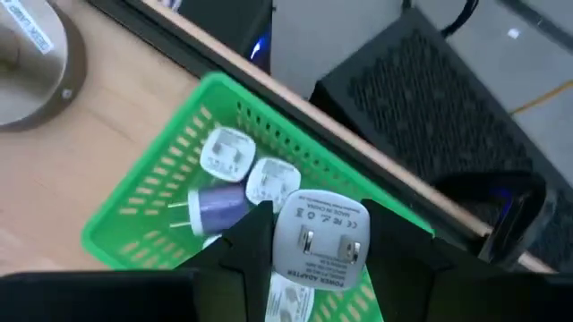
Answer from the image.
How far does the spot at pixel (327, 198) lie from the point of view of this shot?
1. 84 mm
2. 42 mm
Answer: 1
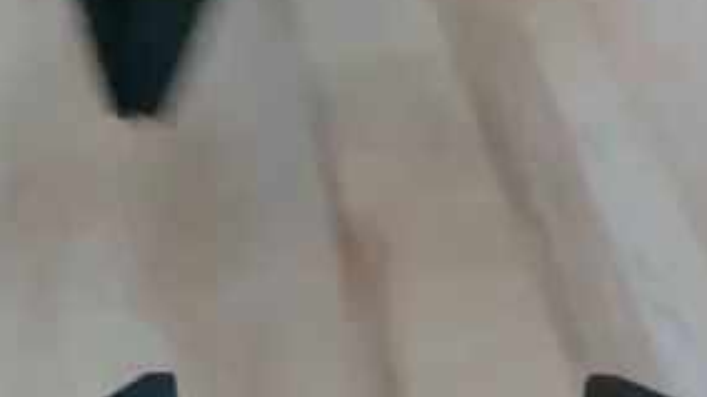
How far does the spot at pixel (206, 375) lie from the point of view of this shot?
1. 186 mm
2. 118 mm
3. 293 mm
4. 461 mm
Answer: 1
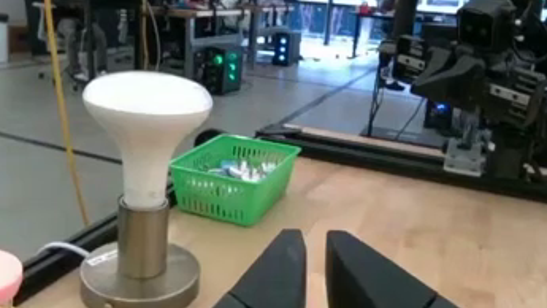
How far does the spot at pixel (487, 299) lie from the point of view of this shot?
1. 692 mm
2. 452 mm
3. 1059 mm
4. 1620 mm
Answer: 2
